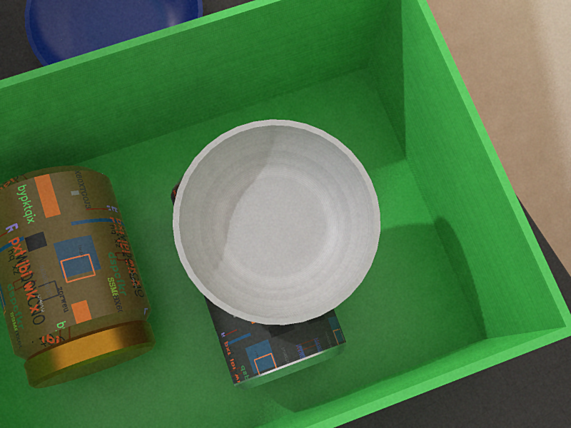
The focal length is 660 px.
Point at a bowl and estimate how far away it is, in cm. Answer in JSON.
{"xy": [276, 222], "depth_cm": 34.3}
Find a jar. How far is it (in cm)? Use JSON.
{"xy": [69, 276], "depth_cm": 33.2}
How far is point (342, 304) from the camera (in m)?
0.41
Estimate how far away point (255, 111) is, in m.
0.43
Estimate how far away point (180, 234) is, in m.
0.32
